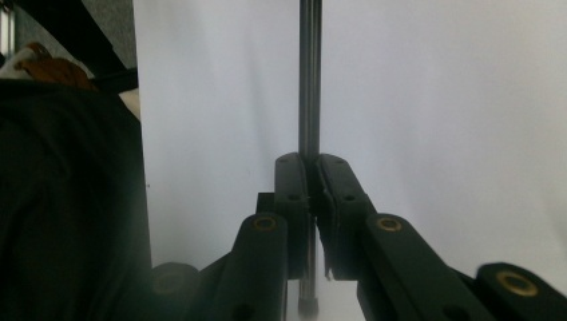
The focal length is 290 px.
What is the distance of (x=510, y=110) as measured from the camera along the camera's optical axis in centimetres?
20.7

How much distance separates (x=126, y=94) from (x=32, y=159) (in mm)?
126

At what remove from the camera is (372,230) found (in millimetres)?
63

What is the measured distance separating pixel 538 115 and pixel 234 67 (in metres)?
0.227

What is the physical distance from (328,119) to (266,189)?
6.9 centimetres

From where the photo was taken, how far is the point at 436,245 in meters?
0.193

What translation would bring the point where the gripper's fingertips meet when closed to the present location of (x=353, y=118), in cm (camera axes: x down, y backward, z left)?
(-3.7, -10.5, -4.4)

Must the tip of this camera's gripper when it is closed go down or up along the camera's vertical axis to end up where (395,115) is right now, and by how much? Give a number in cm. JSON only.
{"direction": "up", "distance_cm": 3.9}

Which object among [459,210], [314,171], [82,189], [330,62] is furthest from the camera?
[82,189]

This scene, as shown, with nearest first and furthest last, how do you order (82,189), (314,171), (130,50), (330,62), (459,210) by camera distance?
(314,171)
(459,210)
(330,62)
(82,189)
(130,50)

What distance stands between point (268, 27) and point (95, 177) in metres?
0.213

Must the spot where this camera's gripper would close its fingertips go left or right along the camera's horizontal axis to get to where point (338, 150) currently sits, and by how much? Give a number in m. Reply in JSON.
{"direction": "right", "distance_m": 0.032}

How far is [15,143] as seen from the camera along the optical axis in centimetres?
28.0

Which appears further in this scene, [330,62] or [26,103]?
[26,103]

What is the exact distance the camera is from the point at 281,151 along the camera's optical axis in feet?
0.713

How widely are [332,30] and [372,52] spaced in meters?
0.038

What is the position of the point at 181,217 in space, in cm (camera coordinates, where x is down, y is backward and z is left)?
(4.3, -21.4, 7.5)

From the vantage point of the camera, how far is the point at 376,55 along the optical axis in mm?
226

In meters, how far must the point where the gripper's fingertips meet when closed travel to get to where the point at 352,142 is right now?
0.111

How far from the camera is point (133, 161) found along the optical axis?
304 millimetres

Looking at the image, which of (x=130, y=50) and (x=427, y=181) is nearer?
(x=427, y=181)

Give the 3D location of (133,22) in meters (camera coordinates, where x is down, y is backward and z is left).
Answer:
(-0.494, -1.036, 0.539)

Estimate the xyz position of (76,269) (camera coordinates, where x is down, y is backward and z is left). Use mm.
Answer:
(94, -246, 176)

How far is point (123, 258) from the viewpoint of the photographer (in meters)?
0.265

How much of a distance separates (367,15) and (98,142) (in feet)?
0.940

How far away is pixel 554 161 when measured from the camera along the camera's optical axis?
197mm

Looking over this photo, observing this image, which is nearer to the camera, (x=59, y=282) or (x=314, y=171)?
(x=314, y=171)
